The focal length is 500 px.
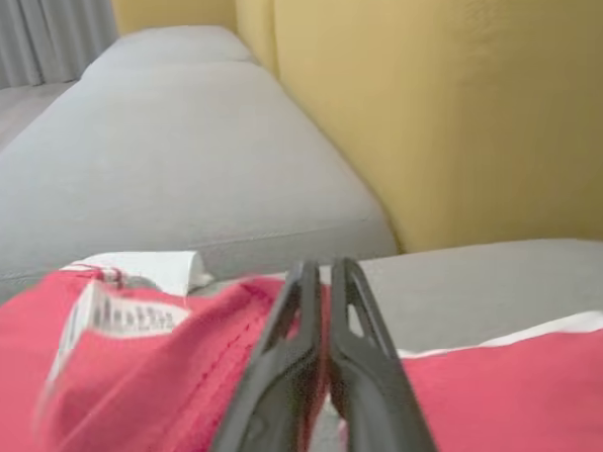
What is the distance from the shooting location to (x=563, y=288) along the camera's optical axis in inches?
13.93

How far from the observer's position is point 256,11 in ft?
5.364

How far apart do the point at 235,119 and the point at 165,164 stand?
21.9cm

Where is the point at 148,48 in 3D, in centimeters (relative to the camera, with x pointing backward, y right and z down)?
(-178.4, -53.8, -62.6)

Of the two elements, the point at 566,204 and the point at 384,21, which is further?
the point at 384,21

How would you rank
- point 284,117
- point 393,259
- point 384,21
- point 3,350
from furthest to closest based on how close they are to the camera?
point 284,117 > point 384,21 > point 393,259 > point 3,350

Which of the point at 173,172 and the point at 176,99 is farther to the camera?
the point at 176,99

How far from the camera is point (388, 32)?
1.898 ft

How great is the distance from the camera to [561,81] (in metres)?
0.454

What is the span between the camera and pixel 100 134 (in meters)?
0.776

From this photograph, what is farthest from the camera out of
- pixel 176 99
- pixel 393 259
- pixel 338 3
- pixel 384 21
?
pixel 176 99

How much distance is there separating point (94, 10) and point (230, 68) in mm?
2366

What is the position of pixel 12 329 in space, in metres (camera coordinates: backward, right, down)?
(-0.282, -0.161, 0.058)

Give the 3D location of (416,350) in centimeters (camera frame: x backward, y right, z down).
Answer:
(-29.0, 6.8, 7.3)

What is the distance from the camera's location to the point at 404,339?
0.989ft

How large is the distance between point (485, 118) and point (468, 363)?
0.301 m

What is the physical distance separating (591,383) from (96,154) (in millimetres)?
647

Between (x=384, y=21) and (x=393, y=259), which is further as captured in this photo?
(x=384, y=21)

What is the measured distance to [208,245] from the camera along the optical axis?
1.699ft

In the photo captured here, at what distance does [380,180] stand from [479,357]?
1.362 ft

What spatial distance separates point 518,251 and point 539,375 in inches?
8.68

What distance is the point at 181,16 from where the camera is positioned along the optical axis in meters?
2.496

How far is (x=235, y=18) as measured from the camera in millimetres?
2508
